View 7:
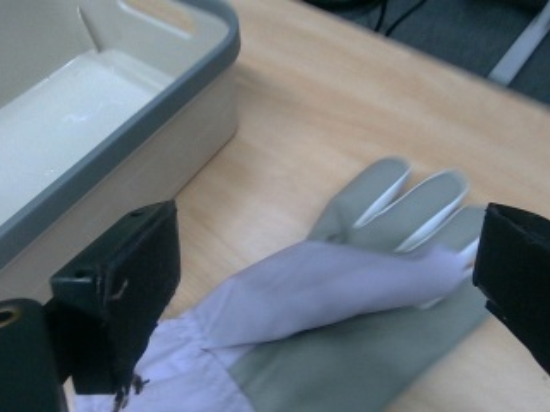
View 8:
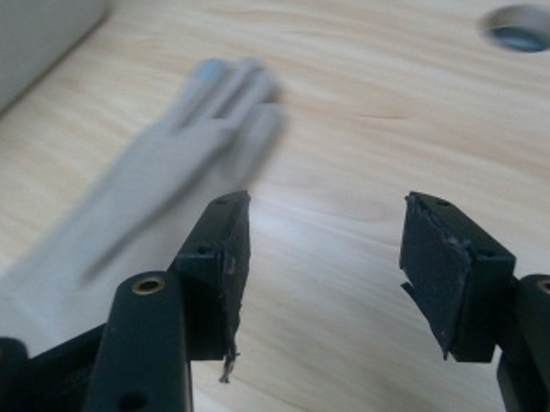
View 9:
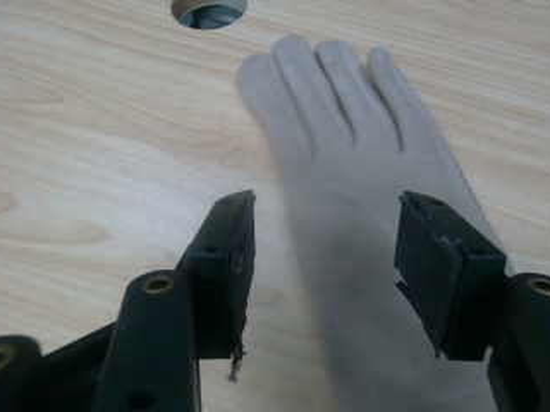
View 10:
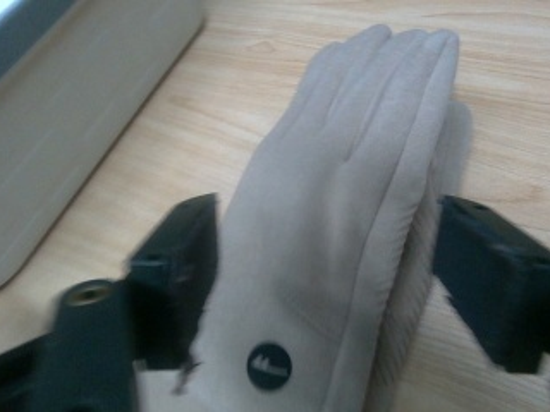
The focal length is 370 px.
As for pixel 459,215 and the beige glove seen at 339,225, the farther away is the beige glove seen at 339,225.
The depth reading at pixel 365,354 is 98 mm.
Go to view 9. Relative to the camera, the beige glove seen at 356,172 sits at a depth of 164 mm.
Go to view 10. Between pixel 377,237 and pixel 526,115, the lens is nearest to pixel 377,237.
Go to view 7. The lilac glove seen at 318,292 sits 180 mm from the camera.
